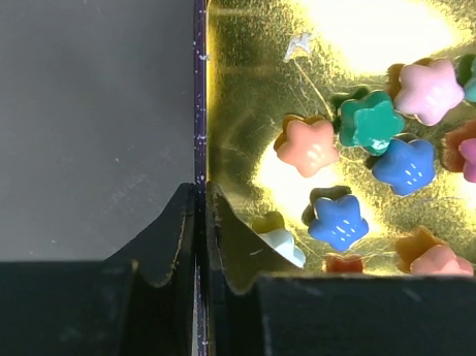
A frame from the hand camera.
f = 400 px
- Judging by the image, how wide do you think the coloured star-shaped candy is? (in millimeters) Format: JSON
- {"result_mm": 23}
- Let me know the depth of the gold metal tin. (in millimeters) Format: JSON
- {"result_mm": 121}
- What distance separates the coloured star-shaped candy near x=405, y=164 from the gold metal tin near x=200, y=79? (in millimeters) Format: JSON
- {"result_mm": 100}
